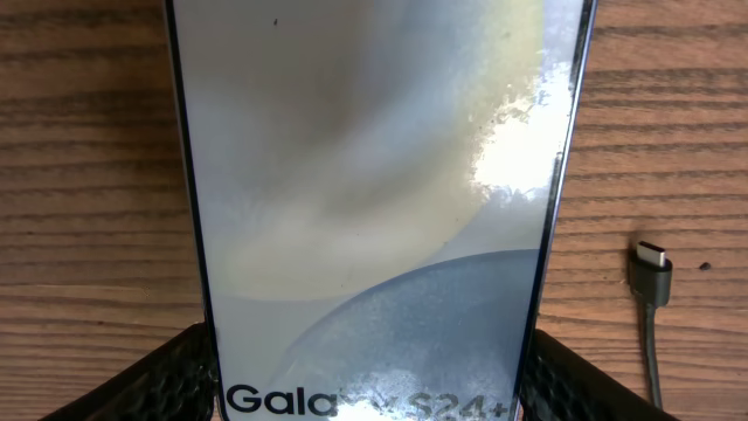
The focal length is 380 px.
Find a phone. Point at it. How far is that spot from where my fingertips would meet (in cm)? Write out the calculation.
Where the fingertips would meet: at (371, 345), depth ≈ 9.5 cm
Phone: at (378, 111), depth ≈ 6.7 cm
Ahead = object depth − fingertip depth = 6.7 − 9.5 = -2.8 cm
Right of the fingertips ≈ 0.2 cm
Down from the fingertips ≈ -5.1 cm
Total distance = √(ahead² + right² + down²) = √((-2.8)² + 0.2² + (-5.1)²) = 5.8 cm
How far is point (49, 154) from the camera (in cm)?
9.6
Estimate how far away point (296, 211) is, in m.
0.074
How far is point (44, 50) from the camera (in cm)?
8.4
